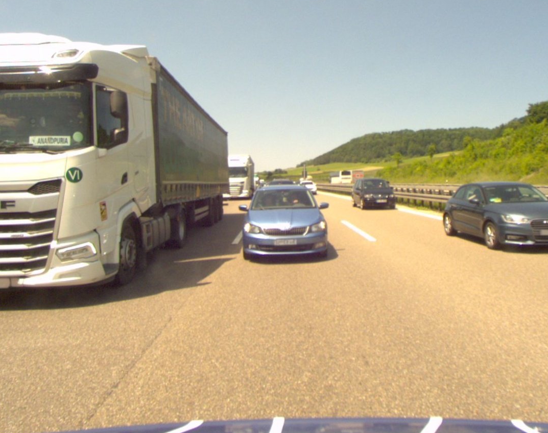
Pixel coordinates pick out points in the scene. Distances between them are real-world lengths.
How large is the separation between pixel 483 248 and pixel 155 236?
22.2ft

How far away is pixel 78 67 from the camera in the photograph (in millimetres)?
5949

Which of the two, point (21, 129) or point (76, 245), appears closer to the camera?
point (76, 245)

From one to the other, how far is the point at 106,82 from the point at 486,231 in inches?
310

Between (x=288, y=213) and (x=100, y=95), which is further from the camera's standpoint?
(x=288, y=213)

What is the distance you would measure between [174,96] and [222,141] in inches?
374

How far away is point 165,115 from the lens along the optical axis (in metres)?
9.51

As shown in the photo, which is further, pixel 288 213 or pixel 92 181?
pixel 288 213

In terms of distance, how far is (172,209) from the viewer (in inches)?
397

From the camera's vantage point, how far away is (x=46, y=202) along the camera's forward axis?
5743 mm

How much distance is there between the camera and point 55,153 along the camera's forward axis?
581 cm

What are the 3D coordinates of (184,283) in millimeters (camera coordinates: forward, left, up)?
(7829, 1500, -1097)

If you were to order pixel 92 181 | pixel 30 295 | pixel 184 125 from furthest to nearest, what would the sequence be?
1. pixel 184 125
2. pixel 92 181
3. pixel 30 295

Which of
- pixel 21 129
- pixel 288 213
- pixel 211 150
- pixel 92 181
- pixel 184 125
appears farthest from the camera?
pixel 211 150

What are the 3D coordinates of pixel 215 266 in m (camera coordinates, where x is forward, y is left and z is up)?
(9.44, 1.20, -0.98)

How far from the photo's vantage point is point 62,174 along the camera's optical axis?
574cm

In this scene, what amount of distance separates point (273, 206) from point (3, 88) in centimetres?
701

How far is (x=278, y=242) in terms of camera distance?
852 cm

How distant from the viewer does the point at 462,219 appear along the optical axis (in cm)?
1071

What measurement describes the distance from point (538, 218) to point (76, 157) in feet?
28.0

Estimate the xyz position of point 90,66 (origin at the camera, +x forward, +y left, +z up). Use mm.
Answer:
(6184, 2492, 2035)

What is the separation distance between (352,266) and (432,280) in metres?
1.69

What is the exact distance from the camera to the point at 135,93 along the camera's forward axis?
7608 millimetres
